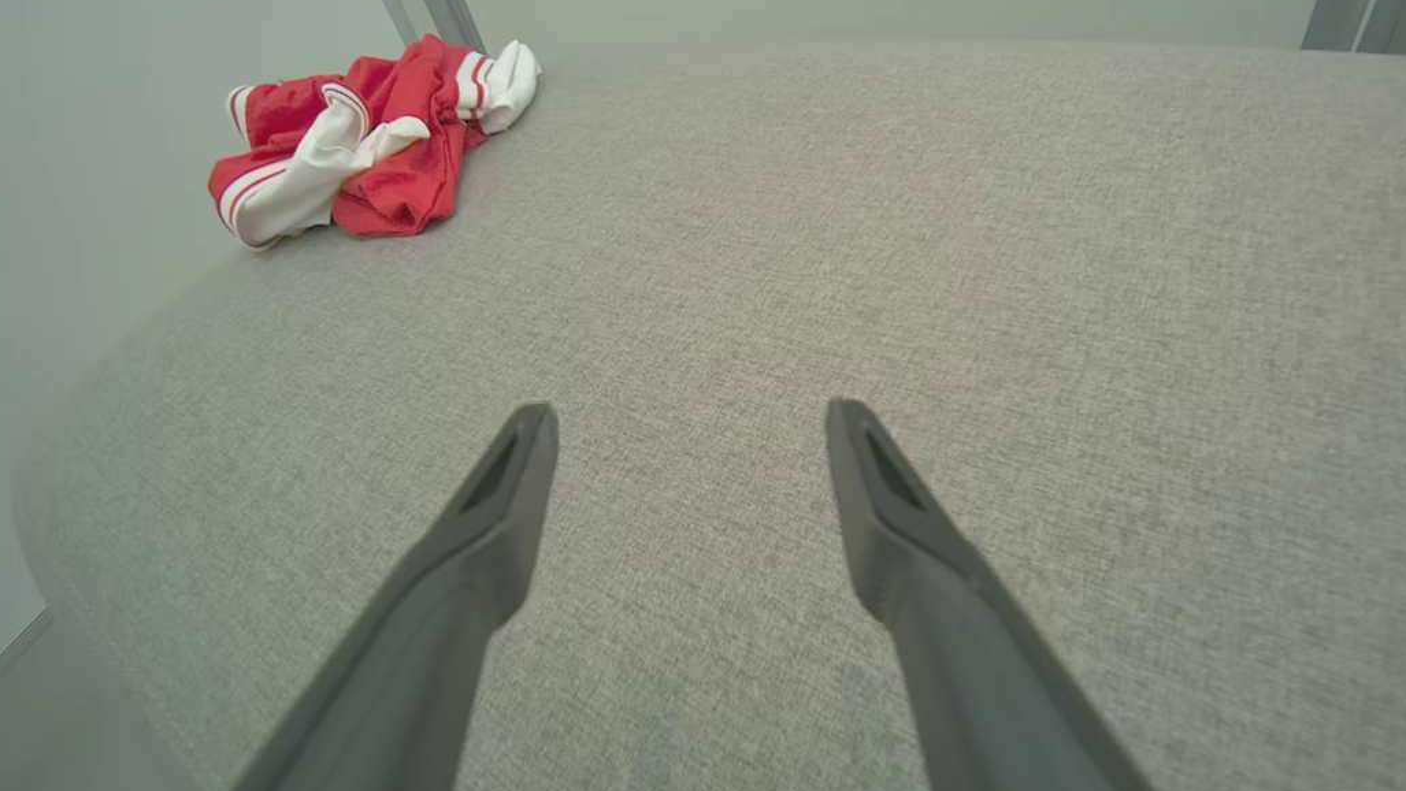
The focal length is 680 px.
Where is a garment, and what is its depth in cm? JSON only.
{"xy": [359, 136], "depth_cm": 36.5}
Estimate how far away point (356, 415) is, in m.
0.27
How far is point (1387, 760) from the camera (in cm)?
11.6
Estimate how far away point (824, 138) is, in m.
0.31
